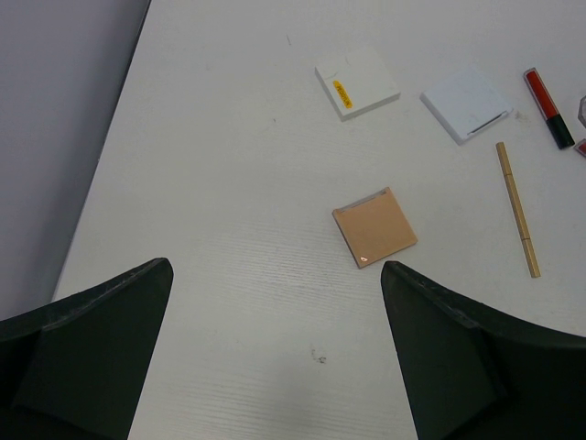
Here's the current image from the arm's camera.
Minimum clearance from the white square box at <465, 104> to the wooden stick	2 cm
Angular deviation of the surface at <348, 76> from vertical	90 deg
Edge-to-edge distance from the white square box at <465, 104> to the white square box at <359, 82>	2 cm
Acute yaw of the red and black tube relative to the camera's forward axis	10 deg
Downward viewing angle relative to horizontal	74 deg
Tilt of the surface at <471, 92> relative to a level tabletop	1 deg
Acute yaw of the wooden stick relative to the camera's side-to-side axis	84 deg
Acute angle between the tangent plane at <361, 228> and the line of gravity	89 deg
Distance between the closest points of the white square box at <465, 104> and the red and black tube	3 cm
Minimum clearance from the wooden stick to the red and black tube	6 cm
